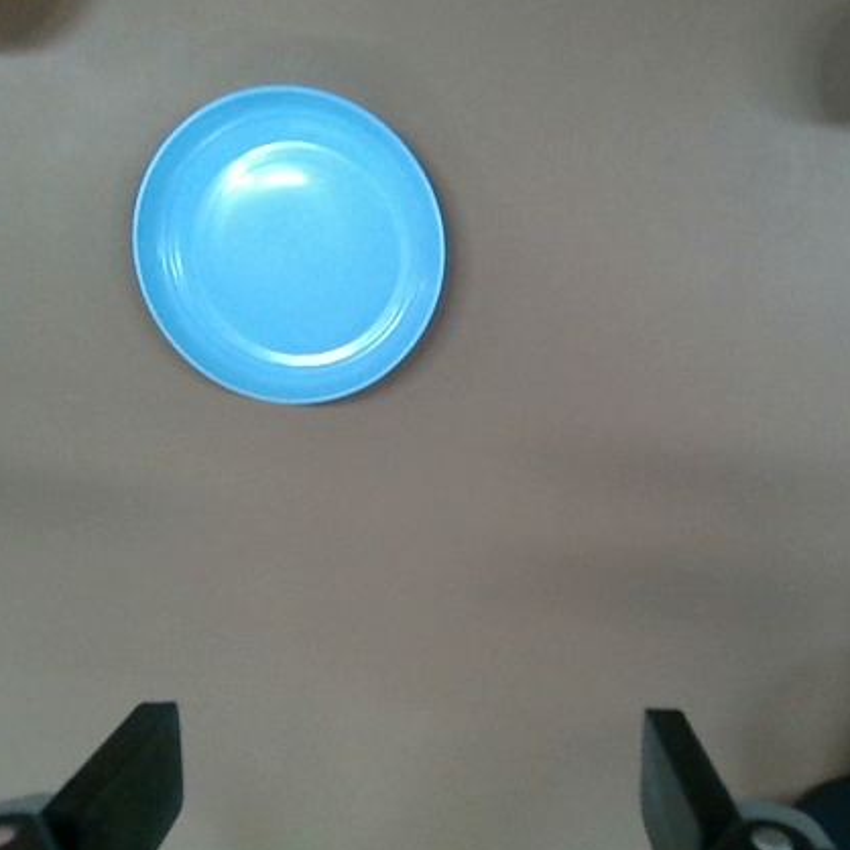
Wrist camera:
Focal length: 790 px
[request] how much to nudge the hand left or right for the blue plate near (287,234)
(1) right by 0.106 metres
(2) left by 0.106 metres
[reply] (2) left by 0.106 metres
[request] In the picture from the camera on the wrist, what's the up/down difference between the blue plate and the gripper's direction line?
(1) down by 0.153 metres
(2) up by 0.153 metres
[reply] (2) up by 0.153 metres
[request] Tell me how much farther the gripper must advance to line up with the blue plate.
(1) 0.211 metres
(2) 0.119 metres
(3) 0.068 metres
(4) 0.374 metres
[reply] (4) 0.374 metres
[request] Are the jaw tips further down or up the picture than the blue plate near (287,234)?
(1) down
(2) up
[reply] (1) down
